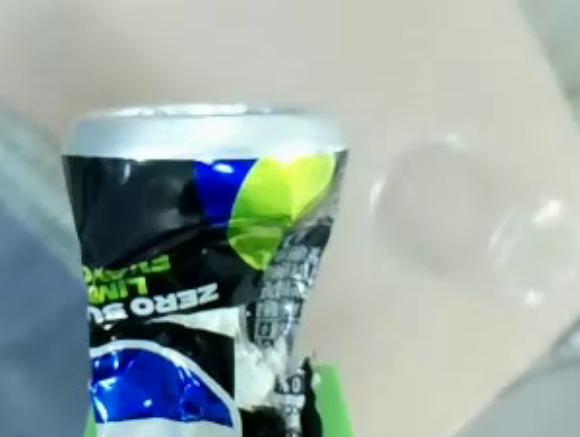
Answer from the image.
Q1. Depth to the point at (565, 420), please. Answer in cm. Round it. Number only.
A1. 178

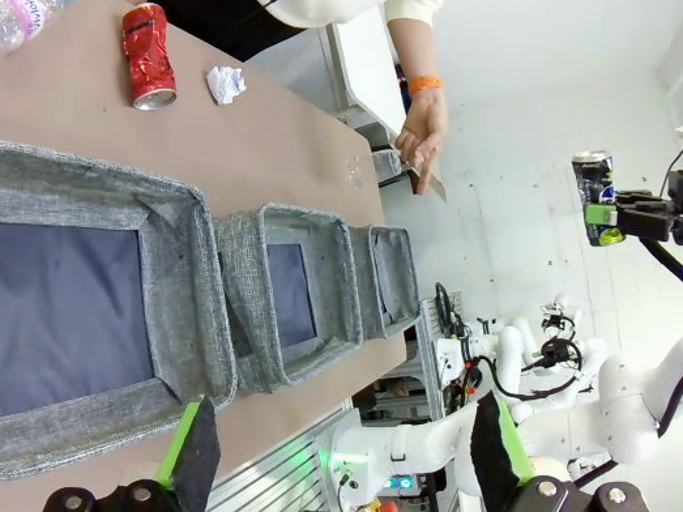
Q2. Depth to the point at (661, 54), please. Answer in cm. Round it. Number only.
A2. 259

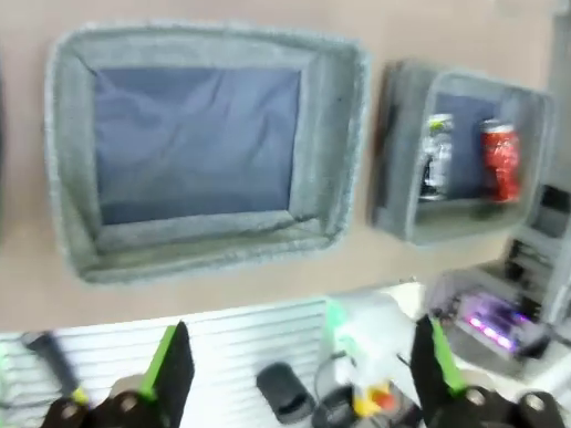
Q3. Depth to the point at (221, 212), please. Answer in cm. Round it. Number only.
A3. 43

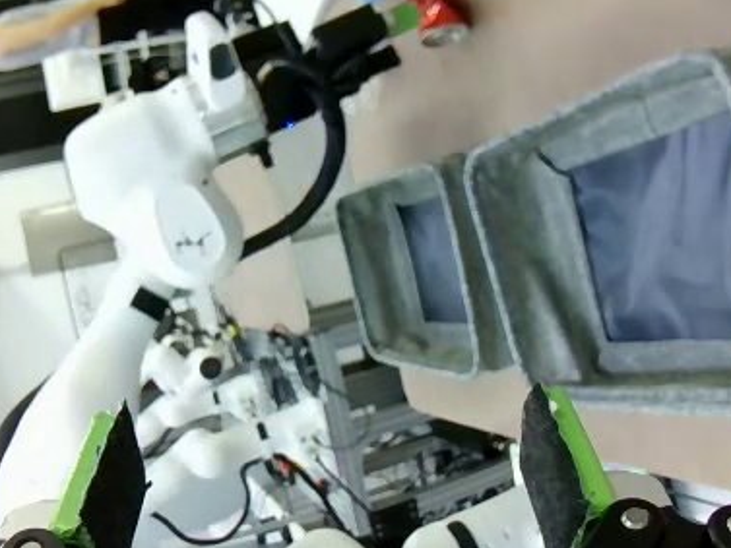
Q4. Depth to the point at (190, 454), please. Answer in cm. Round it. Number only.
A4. 168

